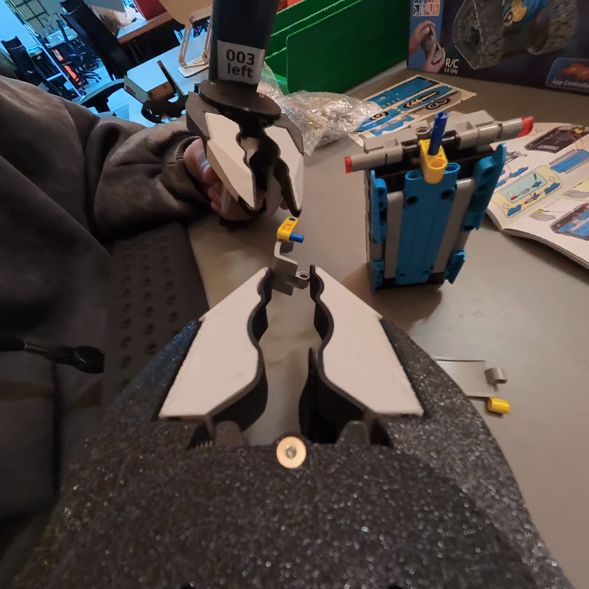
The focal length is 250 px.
[request] Which sits in front relative to the camera, the spot at (430, 35) or the grey bracket at (286, 271)?
a) the spot at (430, 35)
b) the grey bracket at (286, 271)
[reply] b
[request] Which sits in front relative to the camera, the spot at (490, 433) or the spot at (255, 256)?
a) the spot at (490, 433)
b) the spot at (255, 256)
[reply] a
[request] Which sits in front relative to the camera, the spot at (71, 175) or the spot at (431, 306)?
a) the spot at (431, 306)
b) the spot at (71, 175)
[reply] a
[request] Find the real distance, not the image one, between the grey bracket at (286, 271) and the spot at (29, 185).
a) 28.1cm
b) 61.2cm
[reply] a
[request] Please compute the straight-line distance between the spot at (490, 433) and the spot at (430, 35).
a) 114.9cm
b) 54.3cm
[reply] b
